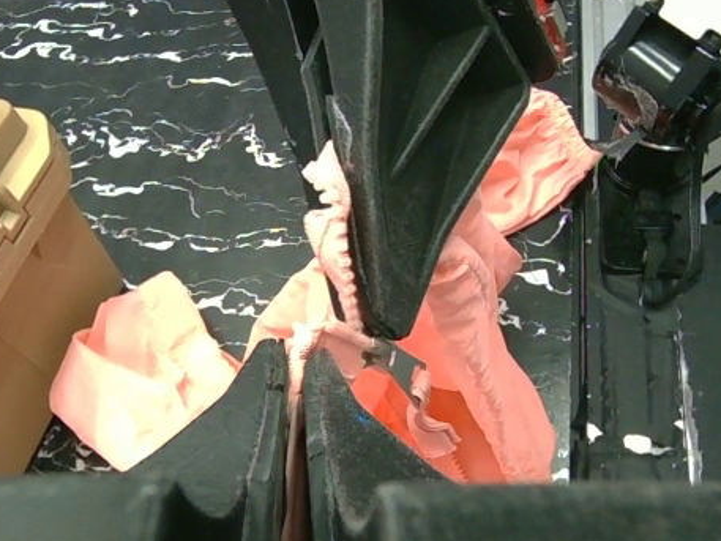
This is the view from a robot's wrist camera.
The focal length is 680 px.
closer to viewer the zipper teeth located at (x=338, y=246) vs the spot at (x=7, y=302)	zipper teeth located at (x=338, y=246)
depth reading for the spot at (x=114, y=21) (inches)	29.6
additional distance the spot at (x=161, y=138) beyond the spot at (x=702, y=54) (inches)	8.6
lens-to-spot at (x=595, y=421) distance (inches)	18.7
dist the spot at (x=7, y=302) to the zipper teeth located at (x=338, y=246) (inches)	13.2
the spot at (x=513, y=286) depth value (inches)	20.9
depth to the spot at (x=174, y=70) (inches)	27.4
